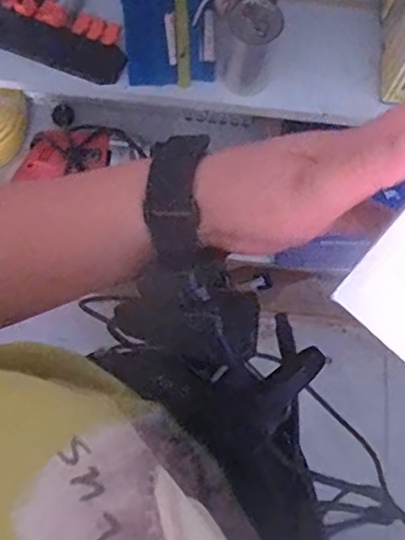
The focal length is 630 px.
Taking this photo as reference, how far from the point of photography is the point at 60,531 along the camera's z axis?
0.220 meters

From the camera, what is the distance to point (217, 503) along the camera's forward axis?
0.384 metres

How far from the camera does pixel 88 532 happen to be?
226 mm

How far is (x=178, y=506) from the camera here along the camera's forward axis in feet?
0.863

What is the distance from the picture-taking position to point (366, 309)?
25.8cm

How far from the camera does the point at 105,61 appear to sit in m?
0.765

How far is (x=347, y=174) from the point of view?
0.242m
